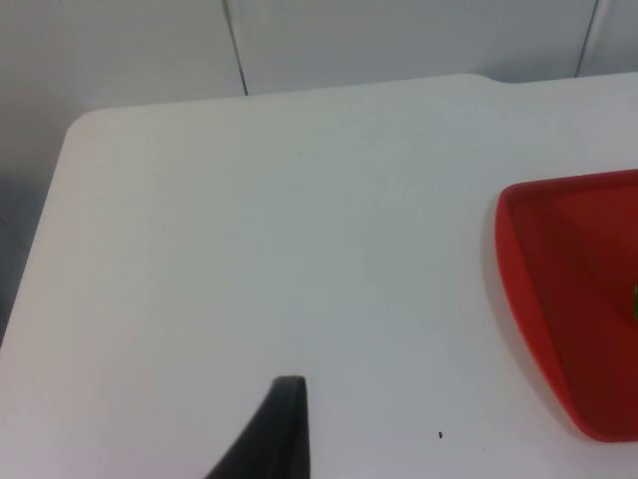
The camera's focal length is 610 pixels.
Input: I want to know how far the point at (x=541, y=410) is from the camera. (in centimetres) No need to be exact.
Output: Close to 47 centimetres.
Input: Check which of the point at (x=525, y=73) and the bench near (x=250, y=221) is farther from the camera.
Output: The point at (x=525, y=73) is the farther one.
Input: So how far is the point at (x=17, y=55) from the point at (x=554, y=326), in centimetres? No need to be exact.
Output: That's roughly 62 centimetres.
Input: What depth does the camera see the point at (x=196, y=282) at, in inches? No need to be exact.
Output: That's 23 inches.
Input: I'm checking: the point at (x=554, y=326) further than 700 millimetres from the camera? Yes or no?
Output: no
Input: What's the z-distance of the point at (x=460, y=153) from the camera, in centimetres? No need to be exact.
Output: About 65 centimetres.
